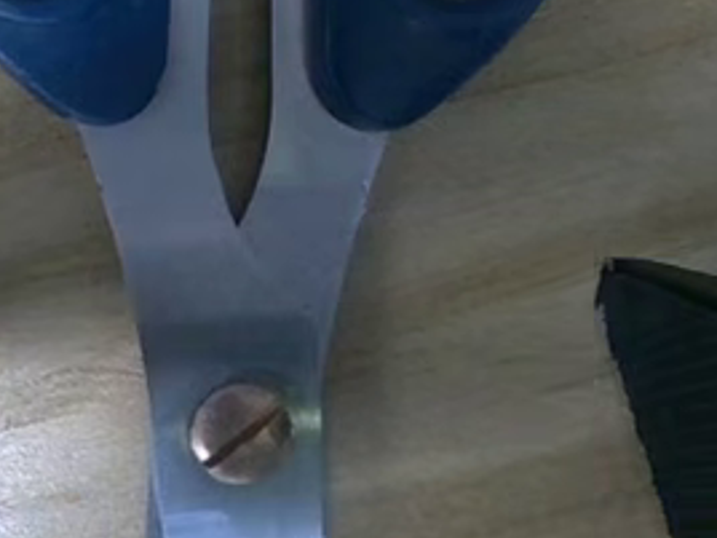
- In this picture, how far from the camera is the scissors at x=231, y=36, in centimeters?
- Close to 9.9 centimeters.
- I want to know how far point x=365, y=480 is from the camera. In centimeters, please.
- 11.5 centimeters, roughly.
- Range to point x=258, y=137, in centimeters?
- It's roughly 10.1 centimeters from the lens.
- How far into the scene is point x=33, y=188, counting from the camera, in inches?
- About 3.9 inches from the camera.
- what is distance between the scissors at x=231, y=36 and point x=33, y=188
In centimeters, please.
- I'd say 2.4 centimeters.
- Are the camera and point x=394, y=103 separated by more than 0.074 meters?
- Yes
